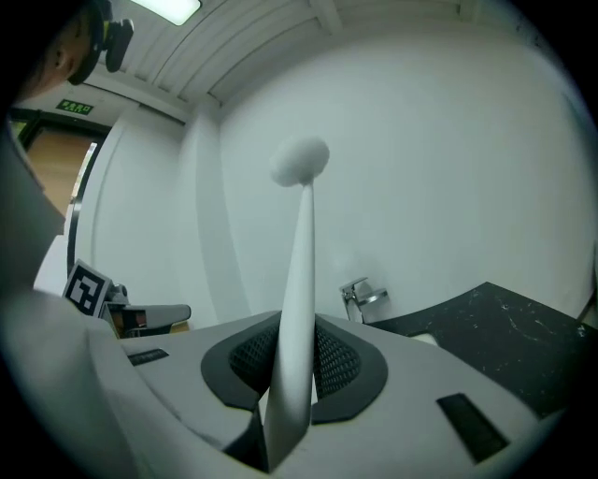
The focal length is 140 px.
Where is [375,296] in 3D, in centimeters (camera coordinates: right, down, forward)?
(27.6, 20.5, 45.1)

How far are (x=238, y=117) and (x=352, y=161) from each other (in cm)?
107.6

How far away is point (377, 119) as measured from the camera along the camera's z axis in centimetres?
48.4

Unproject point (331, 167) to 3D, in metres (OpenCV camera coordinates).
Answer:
(0.147, -0.316, 0.581)

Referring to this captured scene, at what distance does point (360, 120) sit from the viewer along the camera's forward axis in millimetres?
519

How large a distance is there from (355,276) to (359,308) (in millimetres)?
122

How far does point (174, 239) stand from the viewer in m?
0.860

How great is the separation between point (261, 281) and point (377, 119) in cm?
98.9

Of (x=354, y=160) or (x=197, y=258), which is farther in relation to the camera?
(x=197, y=258)

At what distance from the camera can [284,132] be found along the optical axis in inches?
27.58

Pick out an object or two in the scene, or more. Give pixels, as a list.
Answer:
- cleaning brush (300, 280)

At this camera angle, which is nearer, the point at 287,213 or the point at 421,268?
the point at 421,268

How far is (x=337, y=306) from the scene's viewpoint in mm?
550

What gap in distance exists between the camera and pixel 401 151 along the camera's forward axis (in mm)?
449

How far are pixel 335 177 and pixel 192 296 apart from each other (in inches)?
40.21

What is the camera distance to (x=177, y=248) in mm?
816

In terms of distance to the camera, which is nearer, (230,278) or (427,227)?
(427,227)

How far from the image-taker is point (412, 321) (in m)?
0.389
